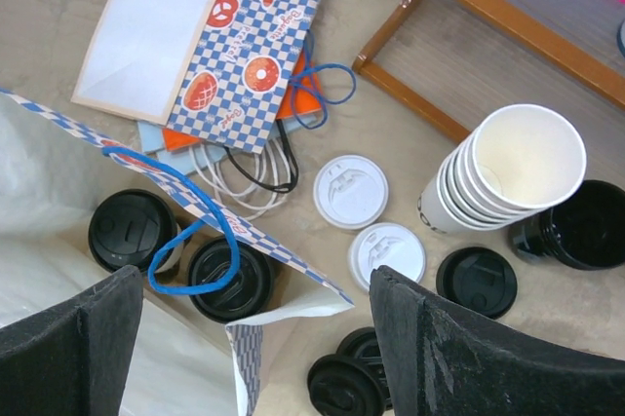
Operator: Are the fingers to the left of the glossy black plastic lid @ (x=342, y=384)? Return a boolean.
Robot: True
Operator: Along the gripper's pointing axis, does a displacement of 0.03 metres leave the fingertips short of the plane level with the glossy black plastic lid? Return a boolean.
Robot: True
